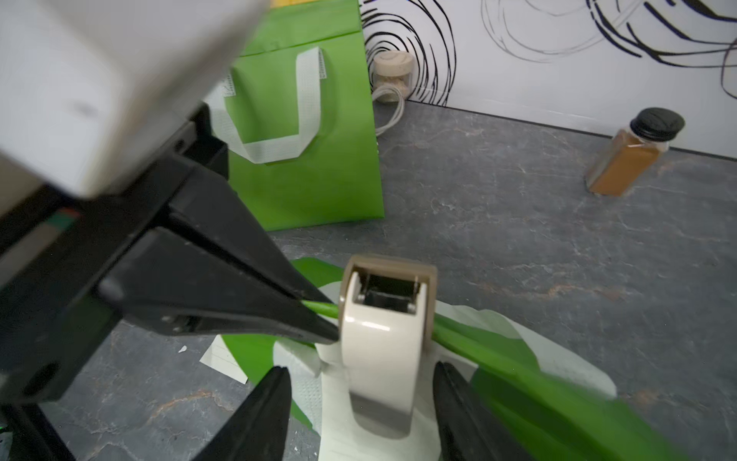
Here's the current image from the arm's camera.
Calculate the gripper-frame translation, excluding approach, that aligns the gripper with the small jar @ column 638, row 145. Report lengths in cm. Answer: 33.3cm right and 3.4cm up
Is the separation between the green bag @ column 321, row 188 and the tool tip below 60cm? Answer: yep
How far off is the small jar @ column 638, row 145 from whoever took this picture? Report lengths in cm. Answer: 31.0cm
